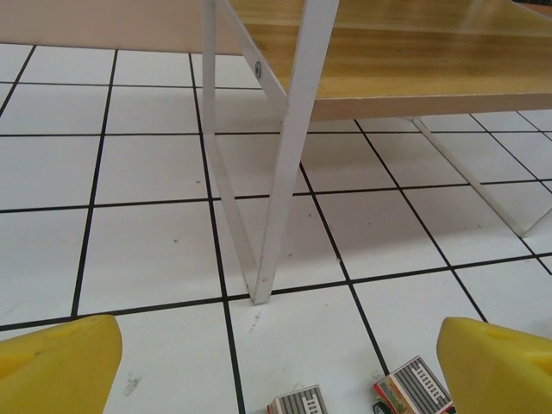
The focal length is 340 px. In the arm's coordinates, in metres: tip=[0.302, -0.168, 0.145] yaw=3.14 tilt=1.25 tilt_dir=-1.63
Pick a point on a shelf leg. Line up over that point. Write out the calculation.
Shelf leg: pixel (294, 120)
Where the gripper would land: below the image
Error right in the image ≈ 0.004 m
Error up in the image ≈ 0.084 m
Image right, in the arm's axes = (cos(yaw), sin(yaw)) = (cos(3.14), sin(3.14)) = (-1.000, 0.002)
Image up, in the arm's axes = (-sin(yaw), cos(yaw)) = (-0.002, -1.000)
Move = error right × image right + error up × image up = 0.004 × (-1.000, 0.002) + 0.084 × (-0.002, -1.000) = (-0.004, -0.084) m
Target = tip + move = (0.302, -0.168) + (-0.004, -0.084) = (0.298, -0.252) m
Distance to move = √((-0.004)² + (-0.084)²) = 0.084 m
Lined up before moving (within 0.02 m)? 0.084 ≥ 0.02, so no
